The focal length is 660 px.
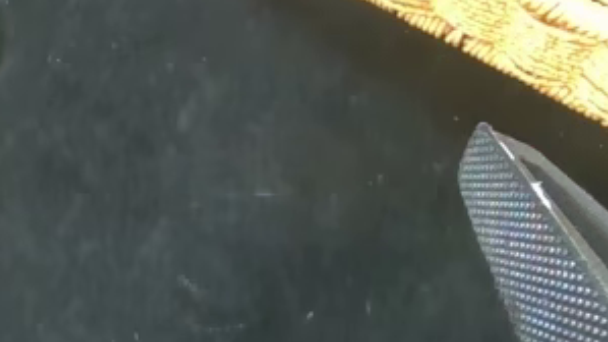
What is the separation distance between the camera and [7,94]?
31.9 cm

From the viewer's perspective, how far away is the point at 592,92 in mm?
247

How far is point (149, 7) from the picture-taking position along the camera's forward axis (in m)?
0.315

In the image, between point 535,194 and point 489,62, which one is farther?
point 489,62

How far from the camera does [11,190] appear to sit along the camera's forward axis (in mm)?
304

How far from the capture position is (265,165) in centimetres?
28.3

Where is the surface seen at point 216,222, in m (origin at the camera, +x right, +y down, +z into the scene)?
(-0.038, 0.022, 0.281)

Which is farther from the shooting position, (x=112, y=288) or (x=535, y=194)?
(x=112, y=288)

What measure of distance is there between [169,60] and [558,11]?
166 millimetres

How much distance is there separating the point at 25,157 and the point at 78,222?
0.154 ft

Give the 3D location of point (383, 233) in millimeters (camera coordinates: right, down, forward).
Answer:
(29, 24, 266)

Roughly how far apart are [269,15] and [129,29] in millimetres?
70

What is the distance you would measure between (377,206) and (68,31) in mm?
177

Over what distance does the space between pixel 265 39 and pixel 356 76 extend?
0.045 meters

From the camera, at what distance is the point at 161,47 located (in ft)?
1.010

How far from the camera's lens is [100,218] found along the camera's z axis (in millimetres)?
292

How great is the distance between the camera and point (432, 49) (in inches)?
11.11

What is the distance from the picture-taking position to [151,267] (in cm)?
28.0

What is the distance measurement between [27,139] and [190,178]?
0.091m

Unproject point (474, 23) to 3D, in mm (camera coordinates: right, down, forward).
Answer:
(61, -54, 259)

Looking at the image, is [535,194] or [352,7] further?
[352,7]
